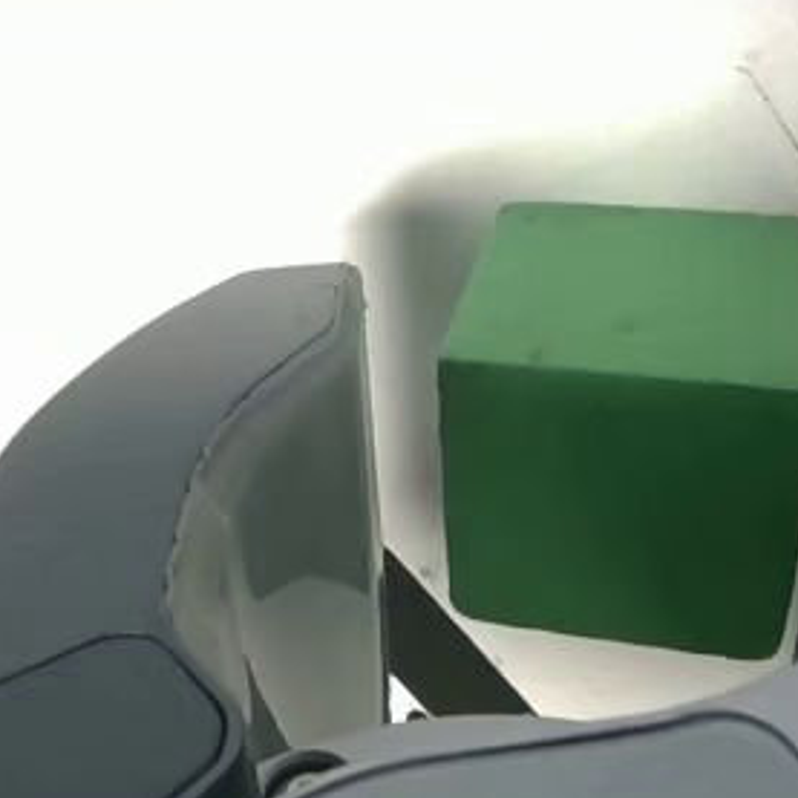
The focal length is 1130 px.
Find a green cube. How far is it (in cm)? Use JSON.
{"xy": [632, 496], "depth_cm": 12.4}
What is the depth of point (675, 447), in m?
0.12
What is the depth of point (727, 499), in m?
0.12
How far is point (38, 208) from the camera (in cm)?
17.8
